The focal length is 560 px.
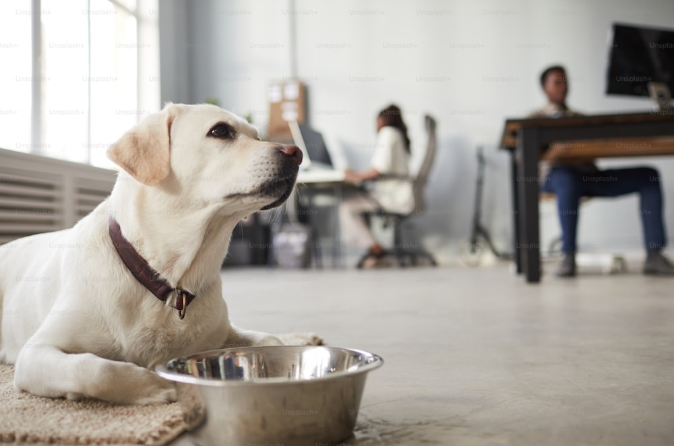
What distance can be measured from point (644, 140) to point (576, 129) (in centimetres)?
63

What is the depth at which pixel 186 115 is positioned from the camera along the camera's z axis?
1297 mm

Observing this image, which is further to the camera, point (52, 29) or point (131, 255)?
point (52, 29)

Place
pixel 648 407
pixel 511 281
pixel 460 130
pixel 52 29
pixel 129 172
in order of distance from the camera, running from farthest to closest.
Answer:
pixel 460 130
pixel 52 29
pixel 511 281
pixel 129 172
pixel 648 407

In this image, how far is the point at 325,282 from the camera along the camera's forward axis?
13.6ft

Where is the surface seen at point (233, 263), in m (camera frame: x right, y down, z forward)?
(-1.28, 0.50, 6.91)

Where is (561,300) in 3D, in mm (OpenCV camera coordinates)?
(1037, 360, 2588)

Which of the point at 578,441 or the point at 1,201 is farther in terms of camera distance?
the point at 1,201

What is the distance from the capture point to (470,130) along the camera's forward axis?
6809 millimetres

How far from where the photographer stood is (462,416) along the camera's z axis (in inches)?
37.8

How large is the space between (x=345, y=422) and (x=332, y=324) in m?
1.25

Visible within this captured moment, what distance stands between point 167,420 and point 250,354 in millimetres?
221

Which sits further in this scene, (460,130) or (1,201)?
(460,130)

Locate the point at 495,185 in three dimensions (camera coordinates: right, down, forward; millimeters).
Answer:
(1907, -449, 6719)

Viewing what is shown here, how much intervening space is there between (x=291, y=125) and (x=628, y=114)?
3396 mm

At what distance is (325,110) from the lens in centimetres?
715

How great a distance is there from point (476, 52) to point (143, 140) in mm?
6318

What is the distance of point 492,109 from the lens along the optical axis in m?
6.79

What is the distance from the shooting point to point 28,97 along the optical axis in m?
4.27

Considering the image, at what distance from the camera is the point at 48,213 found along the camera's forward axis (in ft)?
11.3

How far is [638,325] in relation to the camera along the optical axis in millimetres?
1886

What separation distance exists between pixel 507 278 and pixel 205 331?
3.15m

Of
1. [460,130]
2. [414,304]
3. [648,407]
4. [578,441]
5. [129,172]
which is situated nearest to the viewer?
[578,441]
